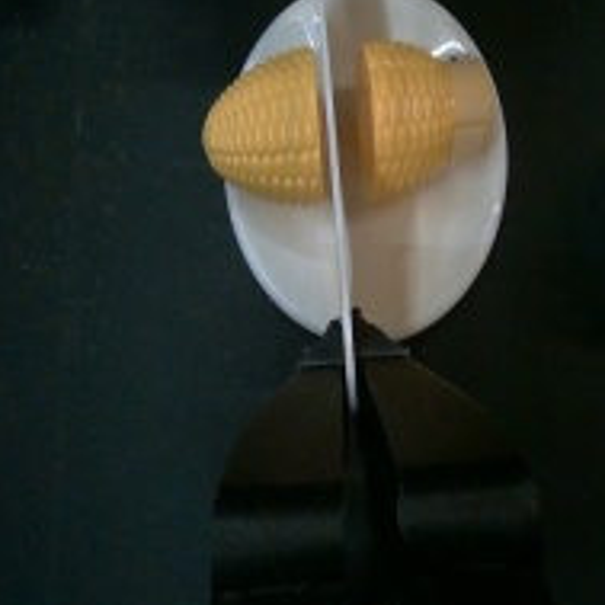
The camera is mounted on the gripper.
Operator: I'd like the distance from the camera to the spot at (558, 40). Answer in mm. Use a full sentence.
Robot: The range from the camera to the spot at (558, 40) is 165 mm.
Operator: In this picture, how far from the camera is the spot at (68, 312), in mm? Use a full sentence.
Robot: In camera coordinates, the spot at (68, 312) has a depth of 178 mm.
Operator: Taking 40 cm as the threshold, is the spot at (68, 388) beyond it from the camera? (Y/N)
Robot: N
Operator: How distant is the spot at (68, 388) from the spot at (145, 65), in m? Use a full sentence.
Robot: In the real scene, the spot at (145, 65) and the spot at (68, 388) are separated by 0.089 m, point to point.
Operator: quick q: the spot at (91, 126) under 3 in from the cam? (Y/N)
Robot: N
